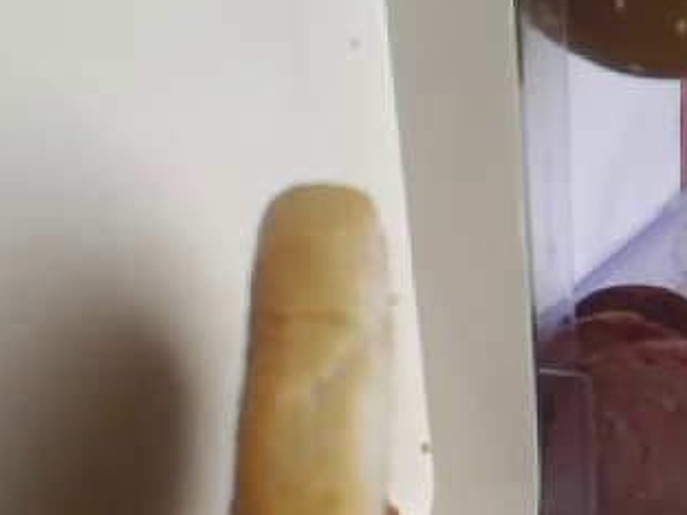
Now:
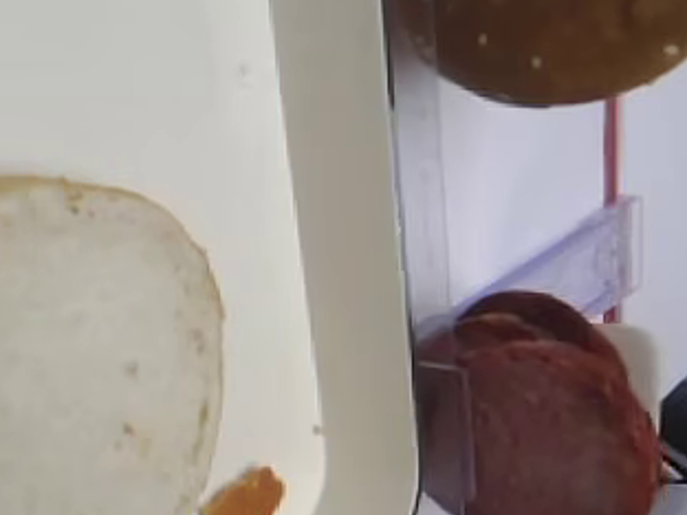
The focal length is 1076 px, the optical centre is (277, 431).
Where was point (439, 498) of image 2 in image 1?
out of view
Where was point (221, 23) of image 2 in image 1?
out of view
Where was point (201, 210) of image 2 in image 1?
hidden
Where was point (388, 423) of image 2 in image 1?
[505, 438]
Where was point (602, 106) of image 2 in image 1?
[678, 84]
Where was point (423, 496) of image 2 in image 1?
out of view
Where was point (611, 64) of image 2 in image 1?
out of view
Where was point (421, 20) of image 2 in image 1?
out of view
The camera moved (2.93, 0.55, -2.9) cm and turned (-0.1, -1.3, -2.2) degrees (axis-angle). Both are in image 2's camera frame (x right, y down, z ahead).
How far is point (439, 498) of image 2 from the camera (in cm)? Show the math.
Same point in image 1: out of view, so can't triangulate
Depth by eye ≈ 29.4 cm
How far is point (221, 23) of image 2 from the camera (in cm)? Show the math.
Same point in image 1: out of view, so can't triangulate
Depth by eye ≈ 22.6 cm
